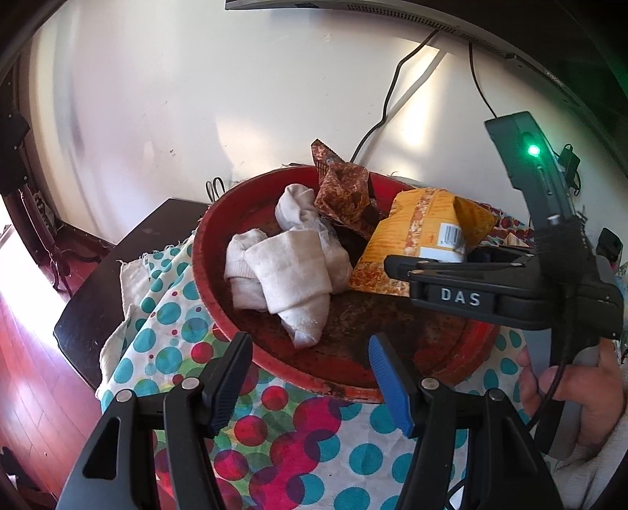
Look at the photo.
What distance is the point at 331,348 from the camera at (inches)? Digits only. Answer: 7.2
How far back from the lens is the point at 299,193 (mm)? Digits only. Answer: 245
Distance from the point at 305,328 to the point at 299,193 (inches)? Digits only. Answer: 5.9
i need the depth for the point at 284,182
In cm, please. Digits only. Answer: 32.0
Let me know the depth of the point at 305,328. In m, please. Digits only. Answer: 0.155
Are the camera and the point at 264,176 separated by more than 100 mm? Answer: Yes.
